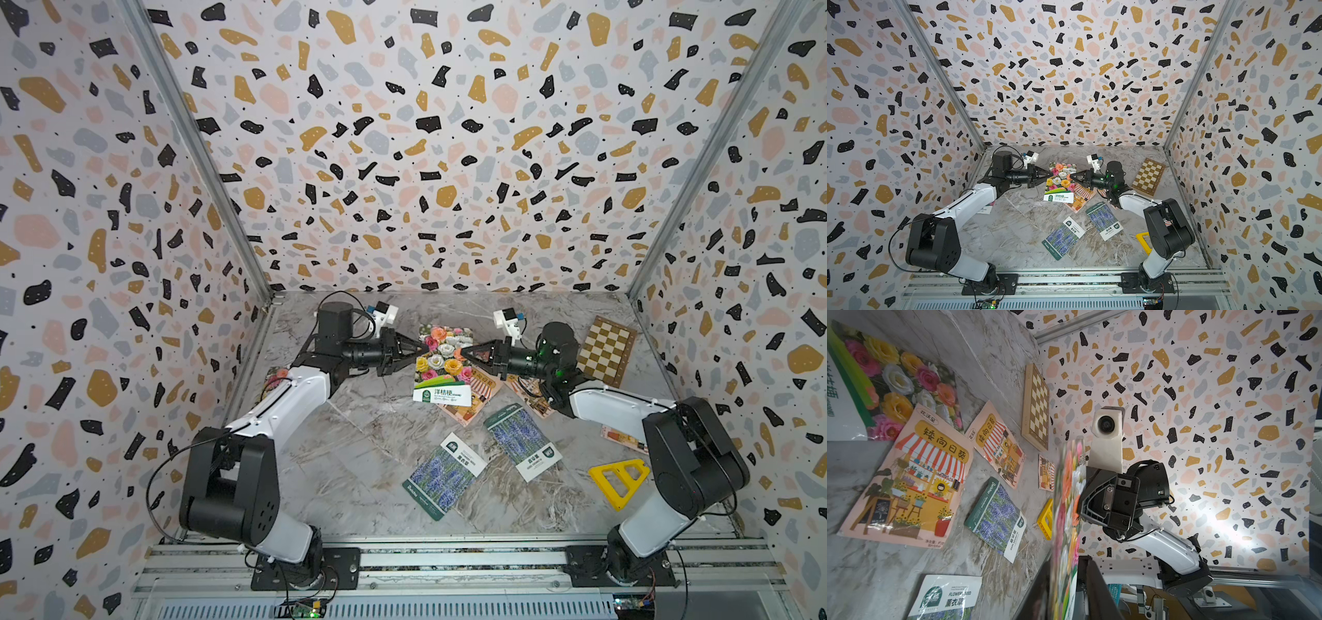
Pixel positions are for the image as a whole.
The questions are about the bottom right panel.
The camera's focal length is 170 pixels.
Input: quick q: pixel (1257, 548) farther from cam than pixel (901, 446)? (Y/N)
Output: Y
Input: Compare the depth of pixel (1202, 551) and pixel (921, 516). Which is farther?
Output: pixel (1202, 551)
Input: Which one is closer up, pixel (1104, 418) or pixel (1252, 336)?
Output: pixel (1104, 418)
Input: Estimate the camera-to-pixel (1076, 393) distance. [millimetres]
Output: 727
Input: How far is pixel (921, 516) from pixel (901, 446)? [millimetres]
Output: 89
